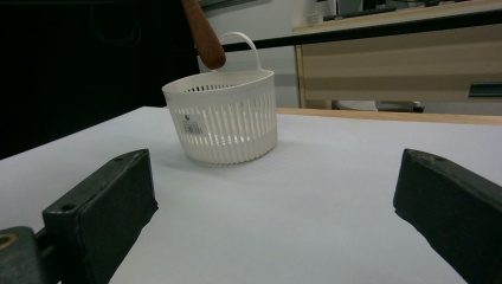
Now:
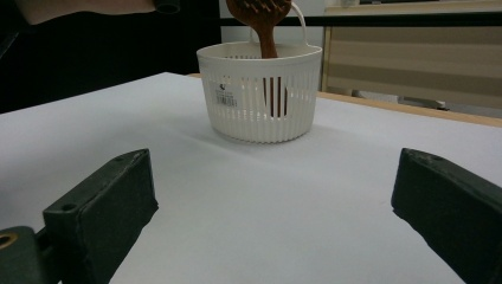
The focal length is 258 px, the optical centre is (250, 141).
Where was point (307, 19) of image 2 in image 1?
[276, 40]
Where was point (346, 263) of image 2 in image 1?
[301, 263]
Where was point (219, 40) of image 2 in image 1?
[196, 69]
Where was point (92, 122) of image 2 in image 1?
[72, 164]
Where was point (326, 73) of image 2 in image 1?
[303, 88]
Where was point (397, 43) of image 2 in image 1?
[363, 52]
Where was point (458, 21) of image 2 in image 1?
[411, 29]
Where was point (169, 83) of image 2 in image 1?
[147, 117]
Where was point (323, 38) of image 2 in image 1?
[295, 56]
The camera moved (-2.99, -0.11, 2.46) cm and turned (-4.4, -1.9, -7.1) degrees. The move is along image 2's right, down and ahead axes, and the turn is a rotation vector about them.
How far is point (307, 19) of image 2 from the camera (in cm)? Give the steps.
In image 1: (276, 40)
Lens distortion: small
With the camera's turn undone = (276, 40) rotated by (4.4, 1.9, 7.1) degrees = (300, 21)
Parallax in x = 300 - 307 = -7 px, too small to triangulate
Depth by eye ~ 113.9 cm
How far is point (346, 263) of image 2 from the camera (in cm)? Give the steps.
In image 1: (301, 263)
Lens distortion: small
With the camera's turn undone = (301, 263) rotated by (4.4, 1.9, 7.1) degrees = (294, 246)
Parallax in x = 294 - 346 = -52 px
Pixels from centre = 294 - 250 = 44 px
Depth = (focal length * move right - pixels from centre * move ahead) / parallax = (258 * (-2.99) - 44 * 2.46) / (-52) = (-771.42 - 108.24) / (-52) = -879.66 / (-52) = 16.9 cm
